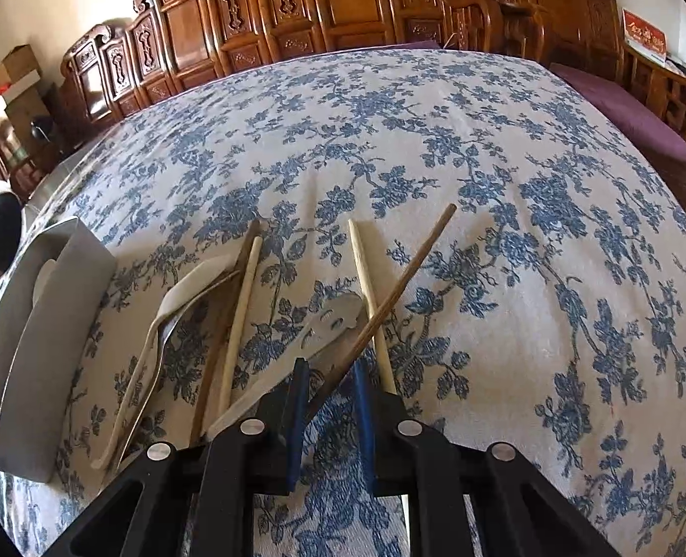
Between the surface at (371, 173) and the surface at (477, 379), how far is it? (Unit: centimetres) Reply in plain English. The surface at (477, 379) and the surface at (371, 173) sit about 15.7 centimeters from each other.
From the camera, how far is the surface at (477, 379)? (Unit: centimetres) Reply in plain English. In camera coordinates, the surface at (477, 379) has a depth of 11.9 centimeters.
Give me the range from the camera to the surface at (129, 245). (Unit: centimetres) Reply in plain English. Measured from the camera, the surface at (129, 245) is 22.0 centimeters away.
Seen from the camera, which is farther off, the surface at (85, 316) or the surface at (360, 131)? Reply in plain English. Depth comparison of the surface at (85, 316) and the surface at (360, 131): the farther is the surface at (360, 131).
